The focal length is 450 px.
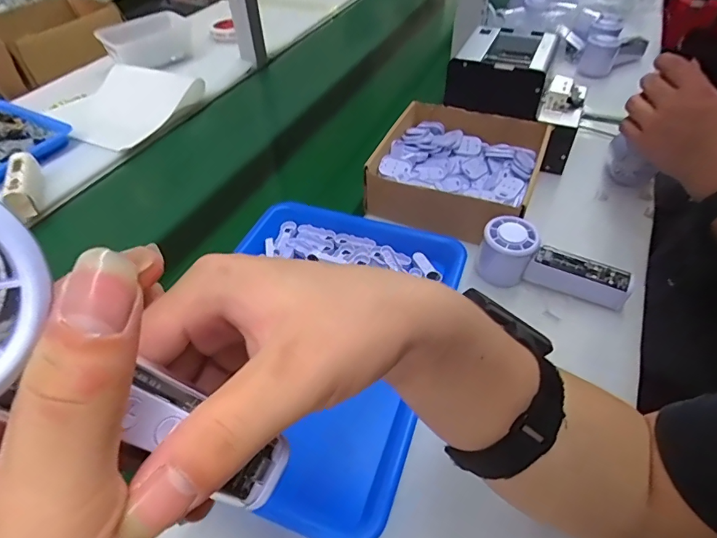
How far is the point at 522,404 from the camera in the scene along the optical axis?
9.43 inches

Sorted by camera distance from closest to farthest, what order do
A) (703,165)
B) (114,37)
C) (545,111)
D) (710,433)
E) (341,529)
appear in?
1. (710,433)
2. (341,529)
3. (703,165)
4. (545,111)
5. (114,37)

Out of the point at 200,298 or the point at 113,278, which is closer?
the point at 113,278

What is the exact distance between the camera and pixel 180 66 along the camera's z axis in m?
0.960

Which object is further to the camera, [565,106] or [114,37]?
[114,37]

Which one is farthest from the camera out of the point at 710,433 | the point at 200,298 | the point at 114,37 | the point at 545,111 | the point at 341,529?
the point at 114,37

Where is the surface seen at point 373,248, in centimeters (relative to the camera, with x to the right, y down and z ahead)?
(1.8, -2.4, 53.7)

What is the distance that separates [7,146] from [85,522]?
81.6 cm

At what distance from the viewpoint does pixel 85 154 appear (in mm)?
709

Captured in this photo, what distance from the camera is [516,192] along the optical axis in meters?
0.556

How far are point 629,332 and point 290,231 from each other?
39.6cm

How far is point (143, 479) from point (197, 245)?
45.68 inches

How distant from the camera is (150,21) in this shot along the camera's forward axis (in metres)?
0.960

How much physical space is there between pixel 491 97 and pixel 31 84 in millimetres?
2350

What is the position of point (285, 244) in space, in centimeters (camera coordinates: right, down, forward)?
(-8.9, -3.0, 54.7)

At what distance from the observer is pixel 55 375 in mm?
102

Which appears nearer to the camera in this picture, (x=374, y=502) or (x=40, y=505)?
(x=40, y=505)

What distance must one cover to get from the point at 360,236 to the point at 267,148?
2.175ft

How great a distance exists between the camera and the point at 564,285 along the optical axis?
1.562 ft

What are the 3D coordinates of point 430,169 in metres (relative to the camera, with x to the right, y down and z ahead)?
(0.099, -0.136, 0.617)

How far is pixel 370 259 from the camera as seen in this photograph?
0.513 m

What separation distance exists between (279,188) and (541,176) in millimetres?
745

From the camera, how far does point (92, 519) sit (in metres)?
0.108
